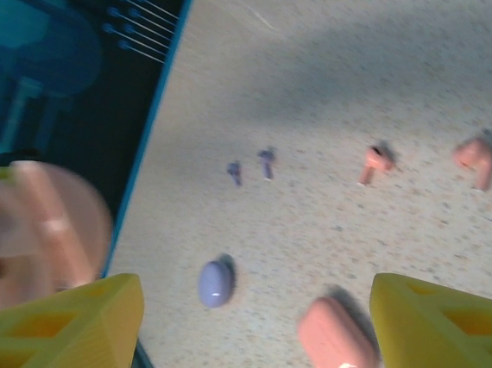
For the arm to point straight at the pale pinkish-tan charging case near column 43, row 225, its up/down shift in the gripper's own frame is 0.3 in up.
Horizontally, the pale pinkish-tan charging case near column 43, row 225 is offset from the gripper to the left.
Along the tool axis, the pale pinkish-tan charging case near column 43, row 225 sits beyond the tool tip by 0.8 in.
